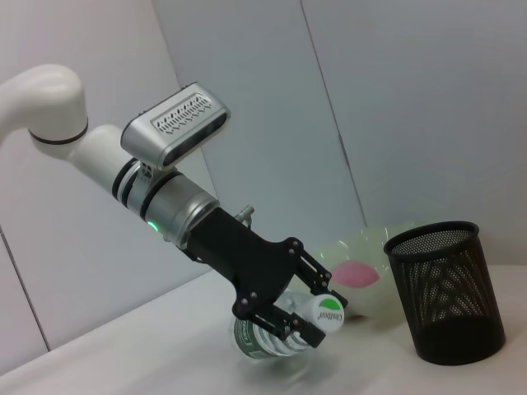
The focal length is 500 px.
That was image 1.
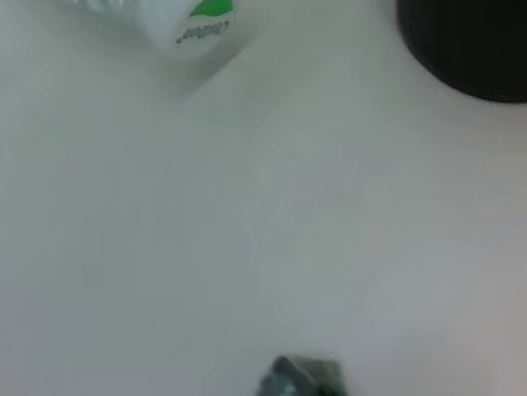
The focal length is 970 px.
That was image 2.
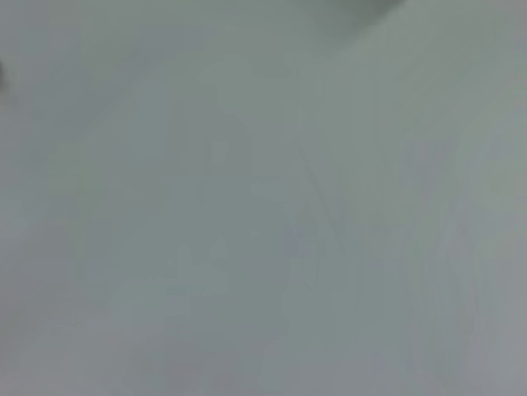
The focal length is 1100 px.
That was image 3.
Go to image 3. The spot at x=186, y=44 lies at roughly 251 mm from the camera.
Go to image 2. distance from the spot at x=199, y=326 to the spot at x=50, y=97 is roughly 105 mm
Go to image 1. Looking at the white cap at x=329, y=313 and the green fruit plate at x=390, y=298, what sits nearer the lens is the white cap.
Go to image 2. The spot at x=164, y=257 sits 315 mm from the camera.
